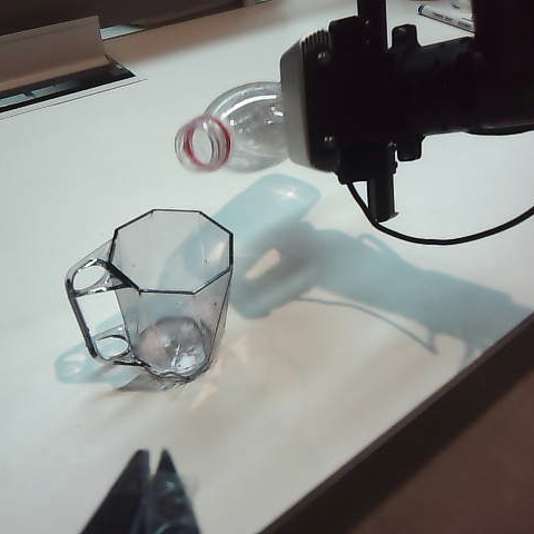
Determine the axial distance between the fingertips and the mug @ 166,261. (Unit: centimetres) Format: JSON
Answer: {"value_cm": 24.8}
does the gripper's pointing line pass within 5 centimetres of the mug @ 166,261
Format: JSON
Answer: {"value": false}
